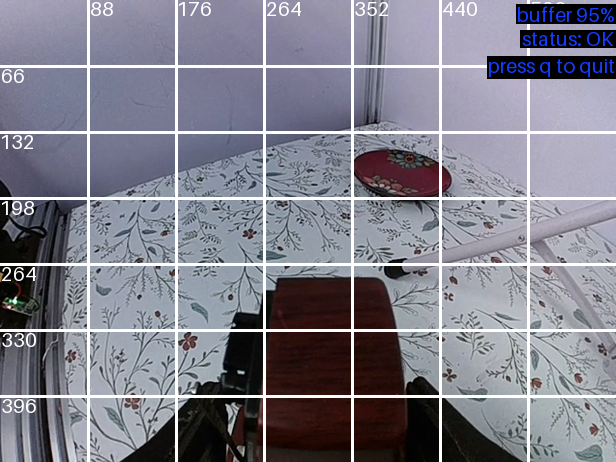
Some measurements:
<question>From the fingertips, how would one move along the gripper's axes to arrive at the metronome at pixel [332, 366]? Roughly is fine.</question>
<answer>0 cm to the right, then 4 cm up, then 2 cm back</answer>
